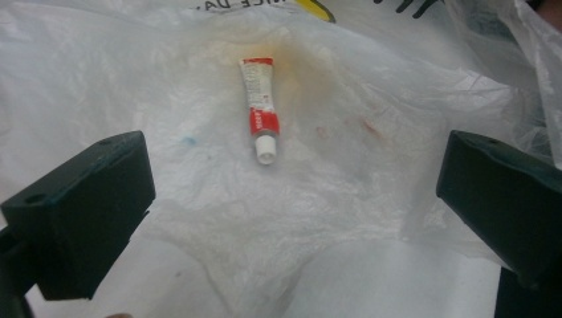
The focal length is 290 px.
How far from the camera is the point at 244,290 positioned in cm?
15.8

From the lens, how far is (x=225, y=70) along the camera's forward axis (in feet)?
0.89

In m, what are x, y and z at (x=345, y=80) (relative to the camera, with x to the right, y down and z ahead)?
(0.063, -0.079, 0.286)

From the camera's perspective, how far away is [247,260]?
16.8cm

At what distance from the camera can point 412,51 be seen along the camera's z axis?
336mm

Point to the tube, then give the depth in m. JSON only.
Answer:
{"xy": [260, 105], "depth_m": 0.228}

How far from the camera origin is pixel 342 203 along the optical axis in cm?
20.0

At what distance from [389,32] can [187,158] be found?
29.7 cm

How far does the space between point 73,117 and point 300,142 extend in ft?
0.57

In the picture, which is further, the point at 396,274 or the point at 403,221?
the point at 403,221

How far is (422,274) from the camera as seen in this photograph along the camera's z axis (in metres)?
0.17

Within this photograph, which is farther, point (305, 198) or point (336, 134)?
point (336, 134)

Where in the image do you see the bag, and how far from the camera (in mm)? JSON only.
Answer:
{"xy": [396, 100], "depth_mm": 275}

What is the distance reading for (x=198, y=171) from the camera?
20.0 centimetres

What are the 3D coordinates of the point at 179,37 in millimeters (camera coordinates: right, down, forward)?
(-101, -121, 285)

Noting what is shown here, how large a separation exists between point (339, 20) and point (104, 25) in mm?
258

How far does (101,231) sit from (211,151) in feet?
0.50

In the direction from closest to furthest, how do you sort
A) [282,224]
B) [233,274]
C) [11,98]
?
[233,274] < [282,224] < [11,98]

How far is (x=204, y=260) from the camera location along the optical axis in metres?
0.17
